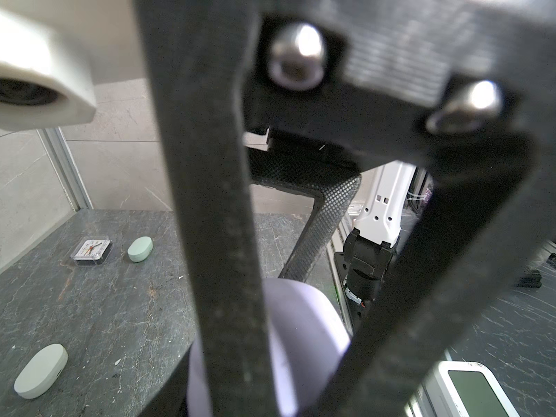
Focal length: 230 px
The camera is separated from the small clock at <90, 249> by 21 inches.
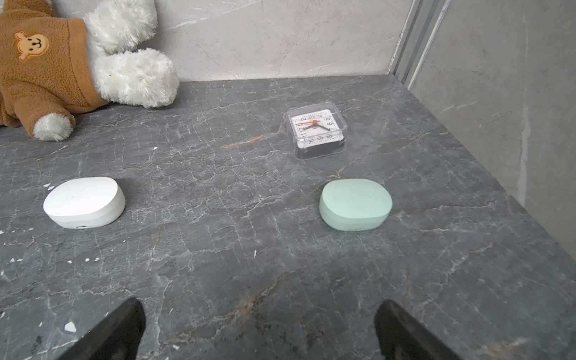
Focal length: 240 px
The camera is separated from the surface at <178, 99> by 13 inches.
